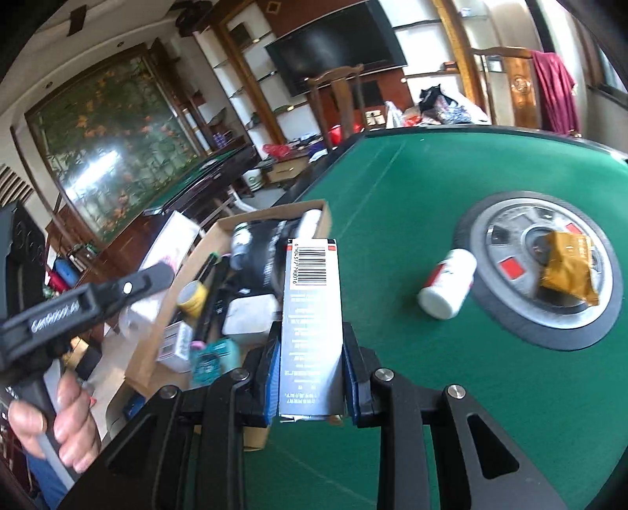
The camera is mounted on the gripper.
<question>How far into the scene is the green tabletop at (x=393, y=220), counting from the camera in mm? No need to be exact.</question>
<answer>302mm</answer>
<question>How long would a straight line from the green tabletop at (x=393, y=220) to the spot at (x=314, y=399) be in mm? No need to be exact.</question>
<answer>265mm</answer>
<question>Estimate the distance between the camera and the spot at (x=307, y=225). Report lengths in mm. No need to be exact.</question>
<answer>298mm</answer>
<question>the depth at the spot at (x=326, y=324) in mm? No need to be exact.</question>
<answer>106mm</answer>
